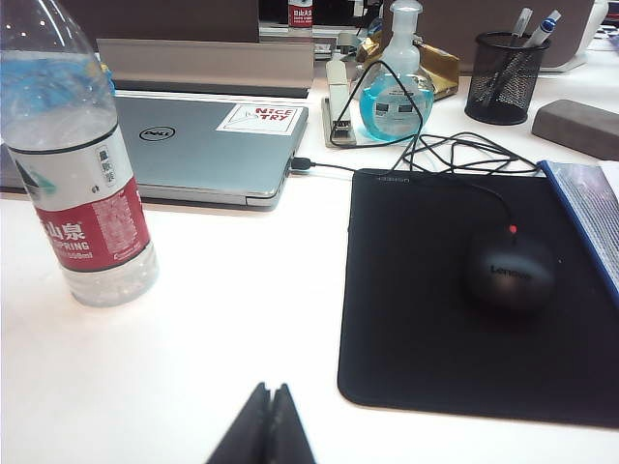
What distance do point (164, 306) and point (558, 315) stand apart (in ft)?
0.91

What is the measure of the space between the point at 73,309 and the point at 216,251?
4.39 inches

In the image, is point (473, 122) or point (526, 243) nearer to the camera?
point (526, 243)

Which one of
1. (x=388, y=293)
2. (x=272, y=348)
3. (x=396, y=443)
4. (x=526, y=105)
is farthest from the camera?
(x=526, y=105)

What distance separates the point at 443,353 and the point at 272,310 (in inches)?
4.71

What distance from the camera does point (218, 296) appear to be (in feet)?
1.08

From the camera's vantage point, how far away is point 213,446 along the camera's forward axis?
9.32 inches

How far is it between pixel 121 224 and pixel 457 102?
1.717 feet

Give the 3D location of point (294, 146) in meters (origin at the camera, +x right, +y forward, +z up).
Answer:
(-0.023, 0.489, 0.094)

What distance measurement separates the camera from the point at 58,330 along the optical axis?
30.3 centimetres

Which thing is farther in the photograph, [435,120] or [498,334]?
[435,120]

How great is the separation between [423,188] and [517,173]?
0.11 m

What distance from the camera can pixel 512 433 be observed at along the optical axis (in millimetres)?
241

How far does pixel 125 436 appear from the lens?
24.2 cm

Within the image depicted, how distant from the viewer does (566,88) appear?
0.70 m

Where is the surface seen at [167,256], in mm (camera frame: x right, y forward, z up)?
(-122, 365, -22)

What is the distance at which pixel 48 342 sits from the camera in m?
0.29

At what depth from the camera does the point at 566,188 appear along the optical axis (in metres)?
0.41

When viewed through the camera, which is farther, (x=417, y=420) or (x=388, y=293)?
(x=388, y=293)

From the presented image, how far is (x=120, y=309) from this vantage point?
318mm

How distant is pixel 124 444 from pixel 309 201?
262mm

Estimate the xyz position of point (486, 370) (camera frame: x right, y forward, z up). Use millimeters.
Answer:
(105, 270, -86)

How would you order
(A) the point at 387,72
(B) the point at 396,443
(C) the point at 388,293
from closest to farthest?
(B) the point at 396,443 < (C) the point at 388,293 < (A) the point at 387,72
